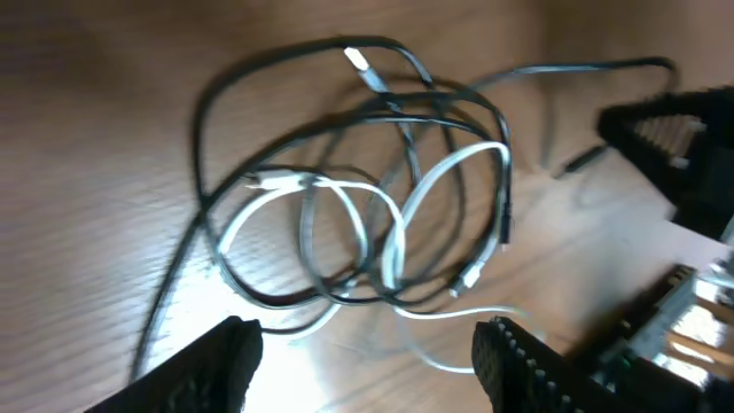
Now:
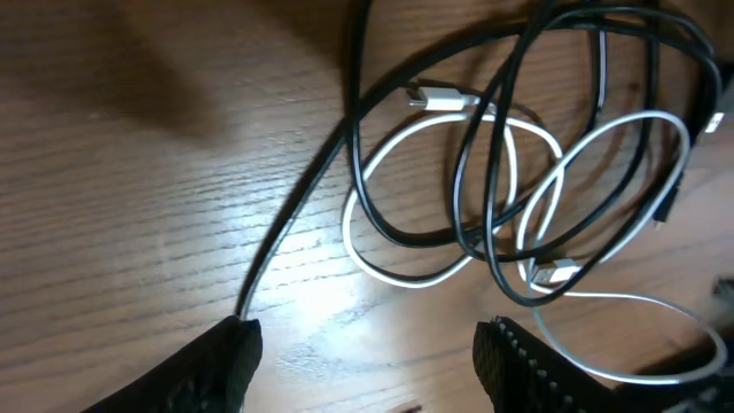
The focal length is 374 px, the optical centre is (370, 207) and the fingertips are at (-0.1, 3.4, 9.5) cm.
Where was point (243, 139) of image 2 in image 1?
[118, 244]
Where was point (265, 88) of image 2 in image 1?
[133, 202]
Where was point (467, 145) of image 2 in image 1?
[308, 213]
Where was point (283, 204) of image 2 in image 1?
[160, 285]
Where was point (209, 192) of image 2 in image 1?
[93, 293]
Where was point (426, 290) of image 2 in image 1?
[312, 340]
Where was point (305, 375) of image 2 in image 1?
out of view
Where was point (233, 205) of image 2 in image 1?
[119, 300]
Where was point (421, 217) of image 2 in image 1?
[286, 280]
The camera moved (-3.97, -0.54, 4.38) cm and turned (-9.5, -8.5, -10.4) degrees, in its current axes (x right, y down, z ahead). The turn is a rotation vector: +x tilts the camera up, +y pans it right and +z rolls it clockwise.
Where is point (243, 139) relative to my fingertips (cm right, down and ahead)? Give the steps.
Same point in image 1: (118, 244)
Lens distortion: small
With the camera's turn undone = (118, 244) rotated by (9.5, 8.5, 10.4) degrees = (193, 144)
Parallax in x = 193 − 243 = -50 px
Pixels from centre = 193 − 370 = -177 px
Depth = (focal length × move right − pixels from centre × move ahead) / parallax = (374 × (-3.97) − (-177) × 4.38) / (-50) = (-1484.78 − (-775.26)) / (-50) = -709.52 / (-50) = 14.2 cm
Right of the camera = (x − centre x) × depth / focal length = (243 − 370) × 14.2 / 374 = -4.8 cm
Down from the camera = (y − centre y) × depth / focal length = (139 − 207) × 14.2 / 374 = -2.6 cm
Offset = (right, down, depth) − fingertips = (-4.8, -2.6, 14.2) − (-0.1, 3.4, 9.5) = (-4.7, -6.0, 4.7) cm
Between the fingers? no
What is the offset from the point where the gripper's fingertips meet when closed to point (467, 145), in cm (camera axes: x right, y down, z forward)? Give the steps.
Same point in image 1: (308, 213)
Lens distortion: small
With the camera's turn undone = (308, 213) rotated by (9.5, 8.5, 10.4) degrees = (369, 145)
Parallax in x = 369 − 467 = -98 px
Pixels from centre = 369 − 370 = -1 px
Depth = (focal length × move right − pixels from centre × move ahead) / parallax = (374 × (-3.97) − (-1) × 4.38) / (-98) = (-1484.78 − (-4.38)) / (-98) = -1480.4 / (-98) = 15.1 cm
Right of the camera = (x − centre x) × depth / focal length = (467 − 370) × 15.1 / 374 = 3.9 cm
Down from the camera = (y − centre y) × depth / focal length = (145 − 207) × 15.1 / 374 = -2.5 cm
Offset = (right, down, depth) − fingertips = (3.9, -2.5, 15.1) − (-0.1, 3.4, 9.5) = (4.0, -5.9, 5.6) cm
Between the fingers? no
